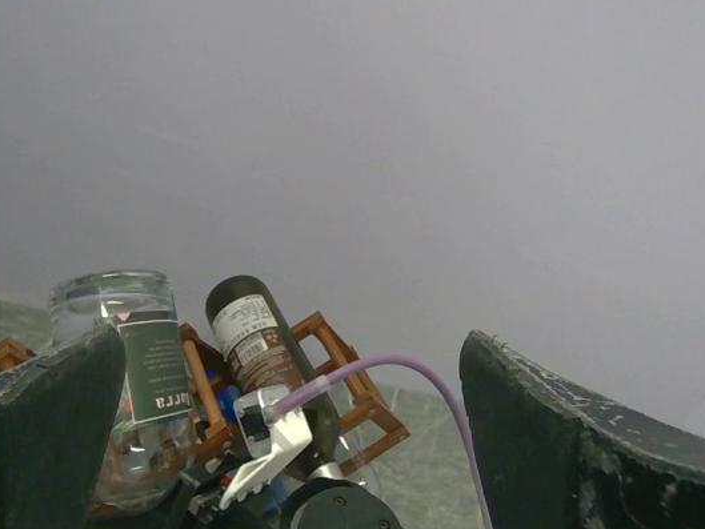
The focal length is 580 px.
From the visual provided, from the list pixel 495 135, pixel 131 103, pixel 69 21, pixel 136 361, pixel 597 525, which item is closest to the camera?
pixel 597 525

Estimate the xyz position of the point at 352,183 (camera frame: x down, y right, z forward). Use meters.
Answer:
(-0.102, -0.001, 0.729)

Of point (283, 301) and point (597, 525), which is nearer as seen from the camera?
point (597, 525)

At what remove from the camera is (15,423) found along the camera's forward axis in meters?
0.087

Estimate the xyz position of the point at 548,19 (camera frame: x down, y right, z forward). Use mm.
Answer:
(-263, 209, 630)

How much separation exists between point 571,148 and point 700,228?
24.1 centimetres

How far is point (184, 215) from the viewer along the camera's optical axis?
2.419 feet

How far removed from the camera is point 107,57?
0.614 m

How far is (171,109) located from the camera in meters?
0.654

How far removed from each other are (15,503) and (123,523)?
340 mm

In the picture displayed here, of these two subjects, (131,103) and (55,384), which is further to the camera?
(131,103)

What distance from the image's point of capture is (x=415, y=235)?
784 mm

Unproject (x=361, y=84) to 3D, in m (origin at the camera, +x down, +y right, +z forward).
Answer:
(-0.204, 0.010, 0.656)

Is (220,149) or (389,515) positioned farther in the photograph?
(220,149)

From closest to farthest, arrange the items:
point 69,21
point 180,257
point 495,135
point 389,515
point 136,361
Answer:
point 389,515 → point 136,361 → point 69,21 → point 495,135 → point 180,257

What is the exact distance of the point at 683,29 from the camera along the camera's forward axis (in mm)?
649

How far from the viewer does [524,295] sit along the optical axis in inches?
33.83

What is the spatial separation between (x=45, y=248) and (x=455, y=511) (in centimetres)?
66.1

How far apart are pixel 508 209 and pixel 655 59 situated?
23.4cm

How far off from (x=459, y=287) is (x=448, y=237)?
89 mm

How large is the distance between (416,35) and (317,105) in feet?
0.436

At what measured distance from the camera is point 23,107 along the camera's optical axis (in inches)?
25.07

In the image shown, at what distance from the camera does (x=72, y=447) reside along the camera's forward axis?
11.0cm
